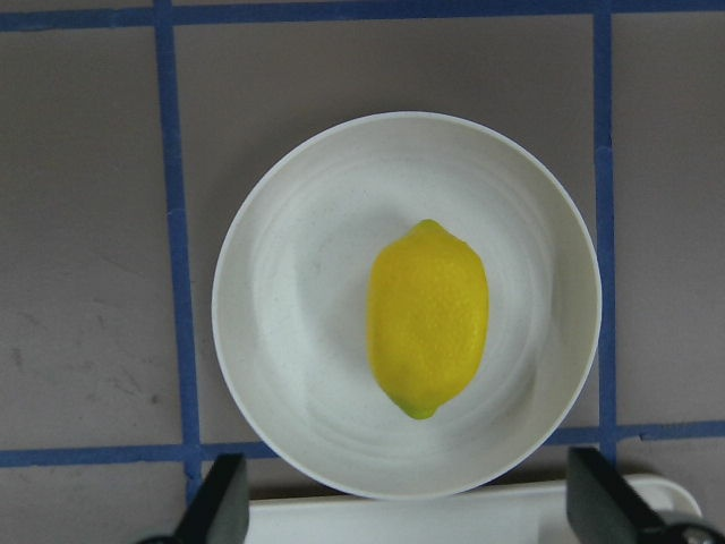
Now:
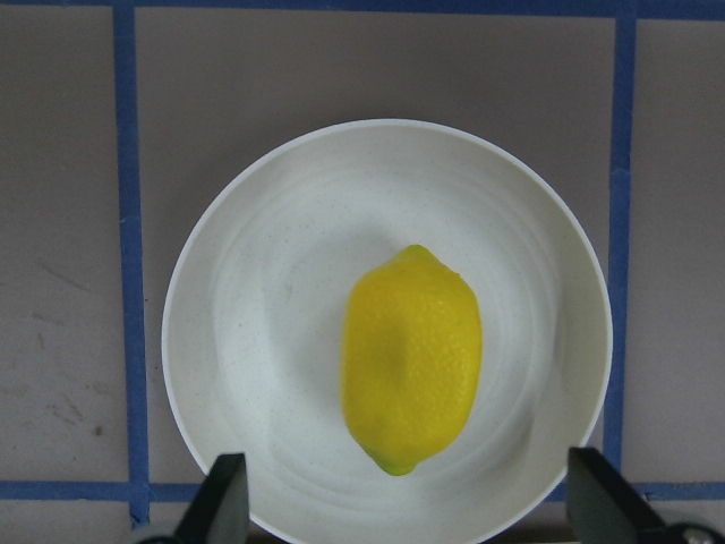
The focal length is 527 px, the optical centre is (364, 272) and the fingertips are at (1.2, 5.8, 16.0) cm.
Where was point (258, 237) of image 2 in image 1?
[289, 221]
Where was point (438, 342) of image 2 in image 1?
[452, 298]
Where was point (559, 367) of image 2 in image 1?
[556, 324]
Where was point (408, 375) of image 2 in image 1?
[427, 327]
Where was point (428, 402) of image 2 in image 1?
[445, 350]
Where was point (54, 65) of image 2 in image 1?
[107, 79]
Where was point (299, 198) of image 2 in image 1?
[324, 186]
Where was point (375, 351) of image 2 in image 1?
[398, 308]
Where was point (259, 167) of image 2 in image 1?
[289, 160]
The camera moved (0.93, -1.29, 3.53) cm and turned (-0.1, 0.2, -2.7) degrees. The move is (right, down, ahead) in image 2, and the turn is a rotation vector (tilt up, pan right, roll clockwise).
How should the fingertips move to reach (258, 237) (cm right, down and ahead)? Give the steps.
In image 1: (289, 221)
Lens distortion: small
Without the rotation = (289, 221) rotated by (0.1, -0.2, 2.7) degrees = (290, 217)
Disparity in x = 290 - 258 = 32 px
Pixels from centre = 290 - 364 = -74 px
Depth = (focal length * move right - pixels from centre * move ahead) / disparity = (527 * 0.93 - (-74) * 3.53) / 32 = (490.11 - (-261.22)) / 32 = 751.33 / 32 = 23.5 cm
Right of the camera = (x - centre x) * depth / focal length = (258 - 364) * 23.5 / 527 = -4.7 cm
Down from the camera = (y - centre y) * depth / focal length = (237 - 272) * 23.5 / 527 = -1.6 cm
Offset = (right, down, depth) - fingertips = (-4.7, -1.6, 23.5) - (1.2, 5.8, 16.0) = (-5.9, -7.4, 7.5) cm
Between the fingers? no
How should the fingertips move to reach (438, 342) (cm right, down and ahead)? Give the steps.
In image 1: (452, 298)
Lens distortion: small
Without the rotation = (452, 298) rotated by (0.1, -0.2, 2.7) degrees = (449, 301)
Disparity in y = 301 - 342 = -41 px
Pixels from centre = 301 - 272 = 29 px
Depth = (focal length * move down - pixels from centre * move ahead) / disparity = (527 * (-1.29) - 29 * 3.53) / (-41) = (-679.83 - 102.37) / (-41) = -782.2 / (-41) = 19.1 cm
Right of the camera = (x - centre x) * depth / focal length = (438 - 364) * 19.1 / 527 = 2.7 cm
Down from the camera = (y - centre y) * depth / focal length = (342 - 272) * 19.1 / 527 = 2.5 cm
Offset = (right, down, depth) - fingertips = (2.7, 2.5, 19.1) - (1.2, 5.8, 16.0) = (1.5, -3.3, 3.1) cm
Between the fingers? no
